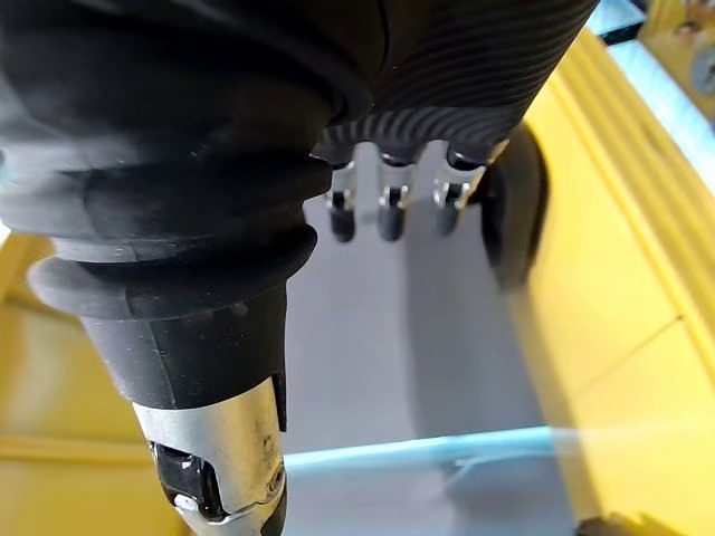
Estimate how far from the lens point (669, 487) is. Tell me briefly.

Close to 19 cm.

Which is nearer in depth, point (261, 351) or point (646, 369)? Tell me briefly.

The closer one is point (261, 351).

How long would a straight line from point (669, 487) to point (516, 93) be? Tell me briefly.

~24 cm

